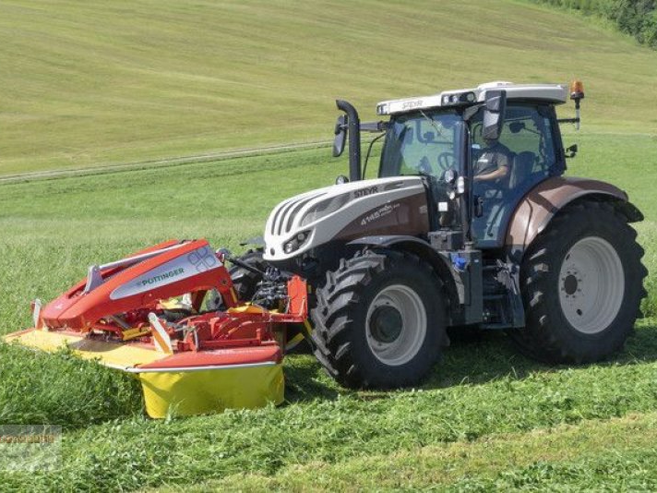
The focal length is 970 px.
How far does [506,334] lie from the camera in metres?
8.97

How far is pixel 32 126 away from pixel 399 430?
1551 inches

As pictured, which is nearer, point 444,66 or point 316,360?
point 316,360

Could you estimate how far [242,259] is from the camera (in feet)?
27.9

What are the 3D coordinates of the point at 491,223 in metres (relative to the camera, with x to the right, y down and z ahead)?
(1.38, -0.19, 8.26)

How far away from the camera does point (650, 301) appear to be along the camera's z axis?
423 inches

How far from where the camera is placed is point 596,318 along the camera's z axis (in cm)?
863

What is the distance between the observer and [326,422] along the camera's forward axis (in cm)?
606

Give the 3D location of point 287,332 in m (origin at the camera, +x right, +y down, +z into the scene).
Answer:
(-0.33, 0.70, 7.91)

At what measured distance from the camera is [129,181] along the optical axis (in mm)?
30674

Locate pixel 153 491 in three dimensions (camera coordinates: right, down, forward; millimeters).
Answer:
(-897, 1257, 4970)

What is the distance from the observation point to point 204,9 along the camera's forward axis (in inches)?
2776

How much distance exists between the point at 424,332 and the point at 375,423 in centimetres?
158

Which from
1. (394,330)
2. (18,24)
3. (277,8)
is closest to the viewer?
(394,330)

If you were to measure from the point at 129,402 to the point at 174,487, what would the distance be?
1.65 meters

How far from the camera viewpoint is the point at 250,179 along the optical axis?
30316 millimetres

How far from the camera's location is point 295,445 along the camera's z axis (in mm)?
5604

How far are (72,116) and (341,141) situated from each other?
37.8 metres

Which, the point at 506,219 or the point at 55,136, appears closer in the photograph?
the point at 506,219

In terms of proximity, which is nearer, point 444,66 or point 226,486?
point 226,486

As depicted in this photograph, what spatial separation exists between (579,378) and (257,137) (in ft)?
112

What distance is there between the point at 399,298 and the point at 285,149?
93.1 feet

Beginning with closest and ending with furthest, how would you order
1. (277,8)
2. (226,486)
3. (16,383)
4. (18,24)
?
1. (226,486)
2. (16,383)
3. (18,24)
4. (277,8)
